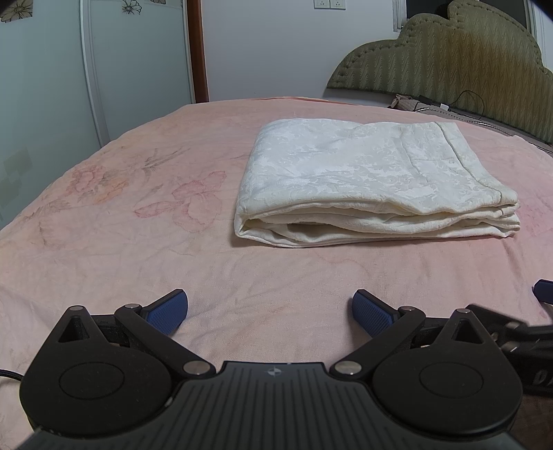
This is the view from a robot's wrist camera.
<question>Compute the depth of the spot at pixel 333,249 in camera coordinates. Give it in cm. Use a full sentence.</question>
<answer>From the viewpoint of this photo, the spot at pixel 333,249 is 17.8 cm away.</answer>
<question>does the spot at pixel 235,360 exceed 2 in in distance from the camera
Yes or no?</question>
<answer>Yes</answer>
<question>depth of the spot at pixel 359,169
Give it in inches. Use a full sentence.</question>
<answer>The distance from the camera to the spot at pixel 359,169 is 8.9 in.</answer>
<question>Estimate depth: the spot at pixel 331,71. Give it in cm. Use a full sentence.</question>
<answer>The camera is separated from the spot at pixel 331,71 by 116.2 cm.</answer>
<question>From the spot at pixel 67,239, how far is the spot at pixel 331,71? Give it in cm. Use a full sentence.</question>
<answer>The segment joining the spot at pixel 67,239 and the spot at pixel 331,71 has a length of 140.7 cm.</answer>
